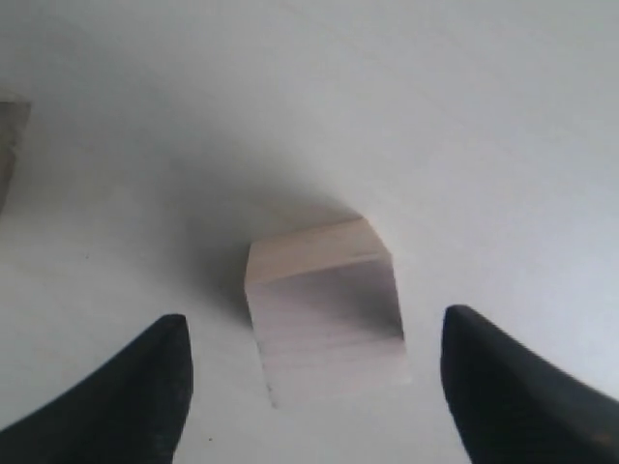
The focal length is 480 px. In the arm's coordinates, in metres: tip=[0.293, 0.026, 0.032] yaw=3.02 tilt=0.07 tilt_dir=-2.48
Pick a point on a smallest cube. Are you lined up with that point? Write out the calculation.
Smallest cube: pixel (324, 313)
Where the gripper would land: (312, 331)
Offset right in the picture ≈ 0.003 m
Offset up in the picture ≈ 0.004 m
Picture right, in the arm's axes = (cos(yaw), sin(yaw)) = (cos(3.02), sin(3.02)) = (-0.993, 0.121)
Picture up, in the arm's axes = (-sin(yaw), cos(yaw)) = (-0.121, -0.993)
Move = offset right * picture right + offset up * picture up = 0.003 * (-0.993, 0.121) + 0.004 * (-0.121, -0.993) = (-0.003, -0.004) m
Goal = tip + move = (0.293, 0.026) + (-0.003, -0.004) = (0.290, 0.022) m
Length of the move = sqrt((-0.003)^2 + (-0.004)^2) = 0.005 m
Lined up (within 0.02 m)? 0.005 < 0.02, so yes
